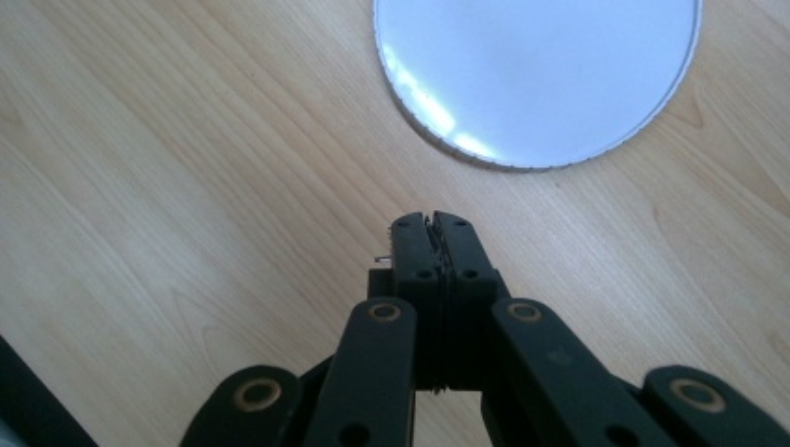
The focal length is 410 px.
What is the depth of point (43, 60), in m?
0.244
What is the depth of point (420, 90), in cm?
21.5
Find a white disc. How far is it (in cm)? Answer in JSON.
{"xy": [535, 79], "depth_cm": 21.3}
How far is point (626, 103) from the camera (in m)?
0.210
